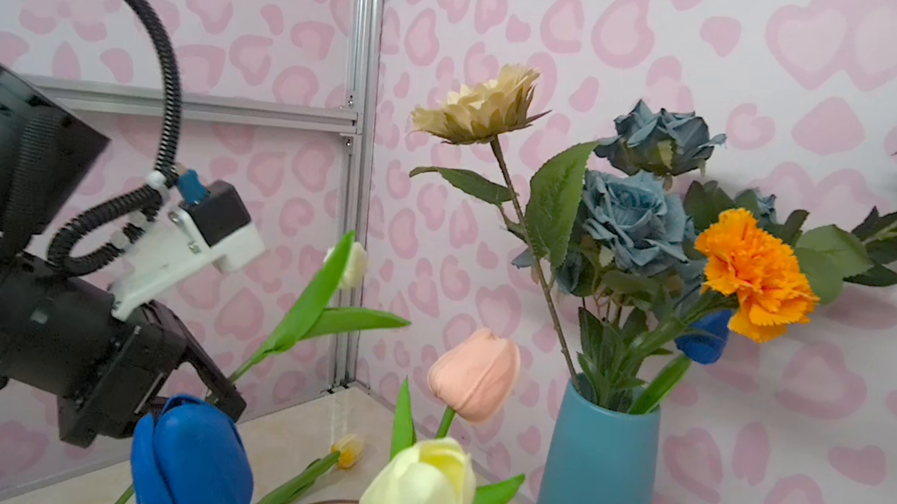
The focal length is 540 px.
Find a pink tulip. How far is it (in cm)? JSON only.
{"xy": [476, 370], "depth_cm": 25.2}
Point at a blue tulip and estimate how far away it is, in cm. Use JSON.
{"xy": [195, 483], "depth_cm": 16.8}
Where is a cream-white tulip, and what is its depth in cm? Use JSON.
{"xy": [418, 500], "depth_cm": 14.1}
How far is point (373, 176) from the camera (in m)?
0.851
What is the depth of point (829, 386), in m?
0.443
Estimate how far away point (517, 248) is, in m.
0.664
